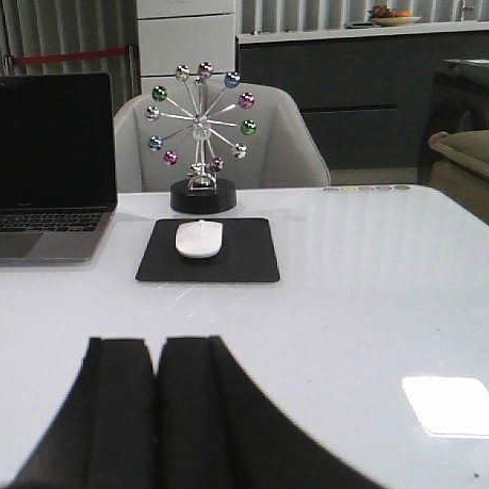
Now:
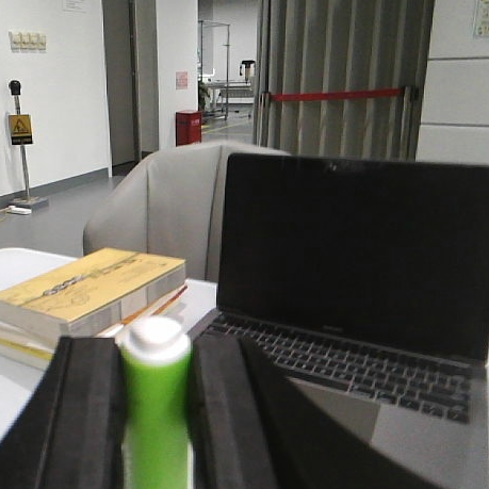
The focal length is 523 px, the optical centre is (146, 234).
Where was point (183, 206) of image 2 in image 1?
out of view
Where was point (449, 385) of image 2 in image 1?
[90, 217]
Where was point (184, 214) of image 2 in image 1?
out of view
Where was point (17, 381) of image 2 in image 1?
out of view
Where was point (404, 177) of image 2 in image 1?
[45, 86]
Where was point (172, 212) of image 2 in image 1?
out of view
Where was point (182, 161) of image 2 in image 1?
out of view
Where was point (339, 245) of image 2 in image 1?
[15, 142]
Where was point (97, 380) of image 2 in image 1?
on the gripper
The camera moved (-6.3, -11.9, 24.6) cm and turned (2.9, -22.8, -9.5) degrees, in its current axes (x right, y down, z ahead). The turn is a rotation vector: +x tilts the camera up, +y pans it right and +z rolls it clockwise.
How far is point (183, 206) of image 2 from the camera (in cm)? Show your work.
In image 1: out of view, so can't triangulate
Estimated depth ≈ 108.8 cm
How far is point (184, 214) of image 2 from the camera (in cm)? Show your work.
In image 1: out of view, so can't triangulate
Estimated depth ≈ 108.9 cm
